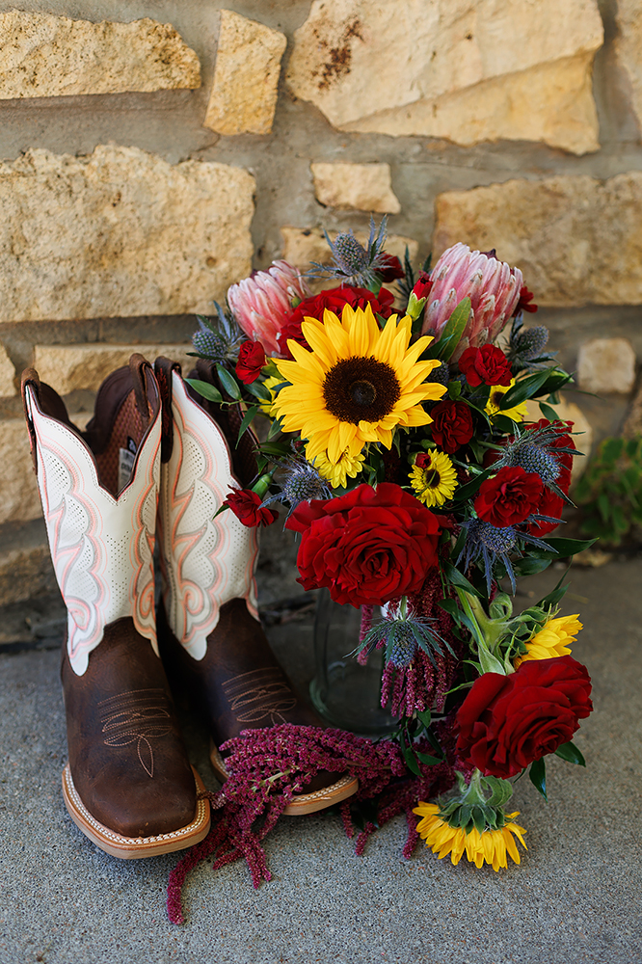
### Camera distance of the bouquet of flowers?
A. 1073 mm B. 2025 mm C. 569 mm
C

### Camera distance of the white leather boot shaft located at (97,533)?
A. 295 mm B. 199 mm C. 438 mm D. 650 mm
D

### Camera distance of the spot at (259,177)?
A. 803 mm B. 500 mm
A

